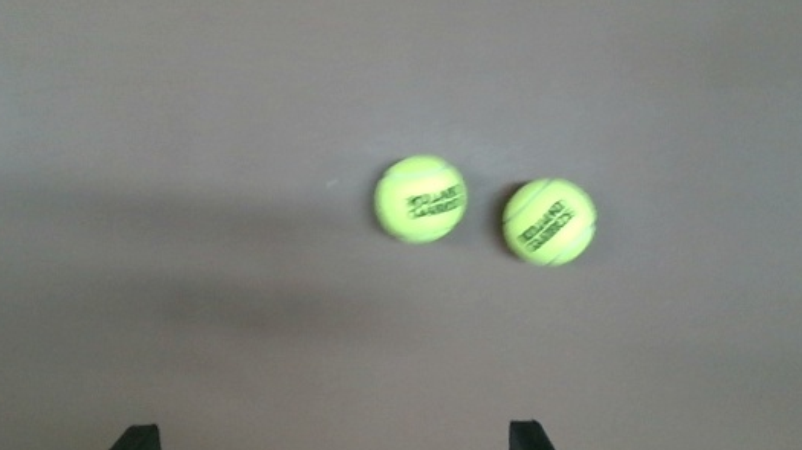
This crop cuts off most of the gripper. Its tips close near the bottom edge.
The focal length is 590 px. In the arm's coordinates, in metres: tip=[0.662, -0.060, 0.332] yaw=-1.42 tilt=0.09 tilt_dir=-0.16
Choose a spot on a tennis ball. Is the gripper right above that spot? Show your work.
Tennis ball: pixel (420, 194)
Where the gripper would land: (347, 277)
Error right in the image ≈ 0.056 m
Error up in the image ≈ 0.068 m
Image right, in the arm's axes = (cos(yaw), sin(yaw)) = (cos(-1.42), sin(-1.42)) = (0.150, -0.989)
Image up, in the arm's axes = (-sin(yaw), cos(yaw)) = (0.989, 0.150)
Move = error right · image right + error up · image up = 0.056 · (0.150, -0.989) + 0.068 · (0.989, 0.150) = (0.076, -0.045) m
Goal = tip + move = (0.662, -0.060) + (0.076, -0.045) = (0.738, -0.105) m
Distance to move = √(0.076² + (-0.045)²) = 0.088 m
Lined up (within 0.02 m)? 0.088 ≥ 0.02, so no
